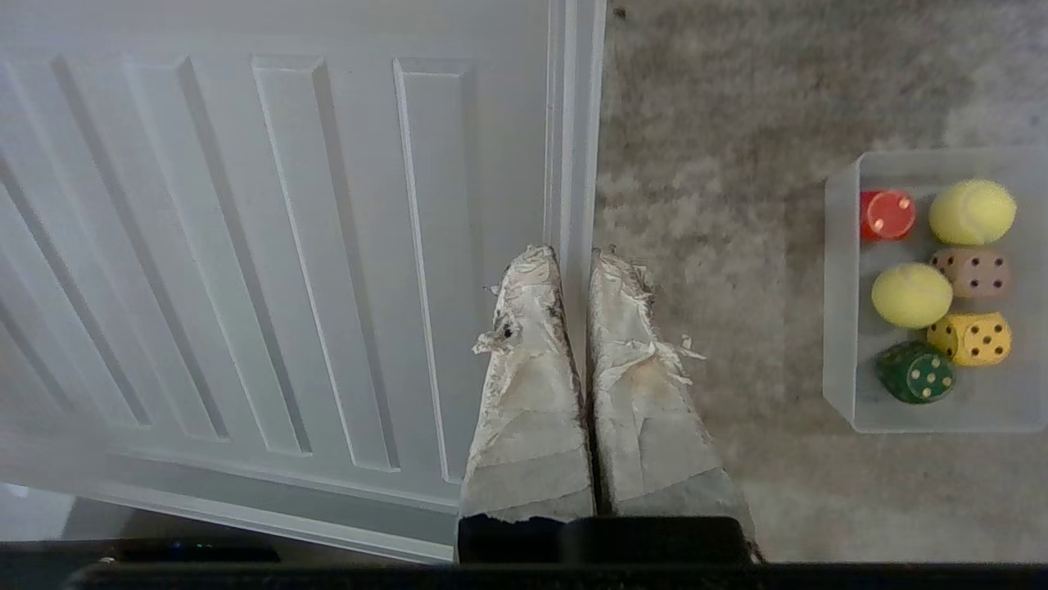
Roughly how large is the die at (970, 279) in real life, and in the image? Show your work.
Real span ~ 4.8 cm
Opposite edges: (970, 248), (970, 297)
Apparent span = 297 - 248 = 49 px
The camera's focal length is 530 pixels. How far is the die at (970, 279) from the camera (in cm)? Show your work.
Depth = focal length * real span / apparent span = 530 * 4.8 / 49 = 51.9 cm
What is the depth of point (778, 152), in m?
0.564
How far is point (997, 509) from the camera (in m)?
0.580
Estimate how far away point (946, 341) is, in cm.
53.3
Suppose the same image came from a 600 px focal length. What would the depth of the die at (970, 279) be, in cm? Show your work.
Depth = focal length * real span / apparent span = 600 * 4.8 / 49 = 58.8 cm
